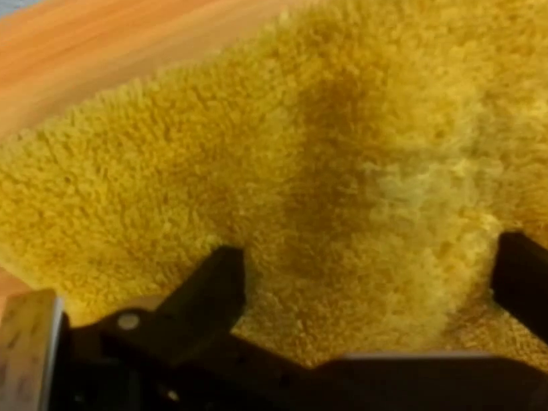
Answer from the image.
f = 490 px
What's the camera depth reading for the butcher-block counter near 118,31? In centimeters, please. 13.0
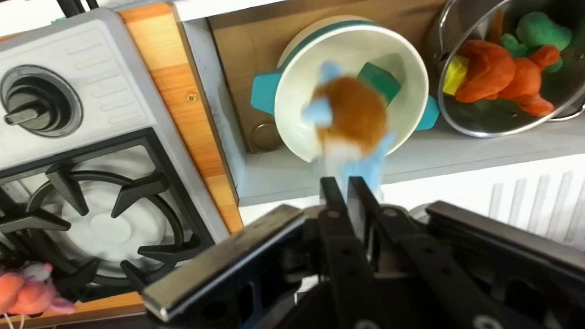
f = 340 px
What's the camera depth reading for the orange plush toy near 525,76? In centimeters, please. 27.4
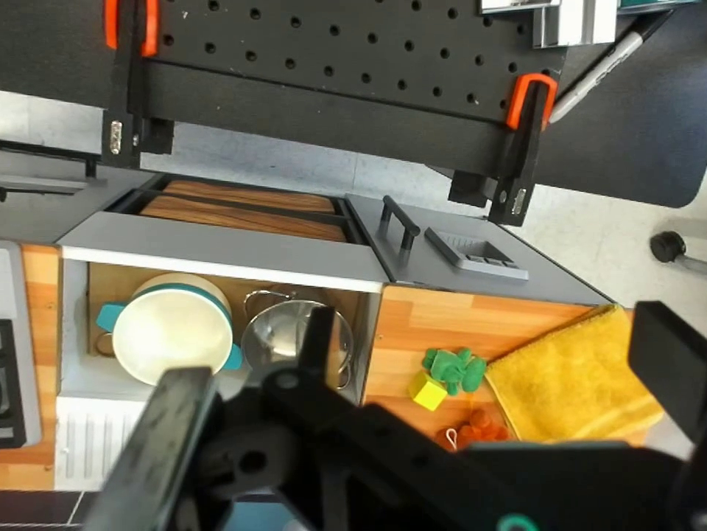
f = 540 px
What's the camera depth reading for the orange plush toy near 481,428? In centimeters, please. 65.1
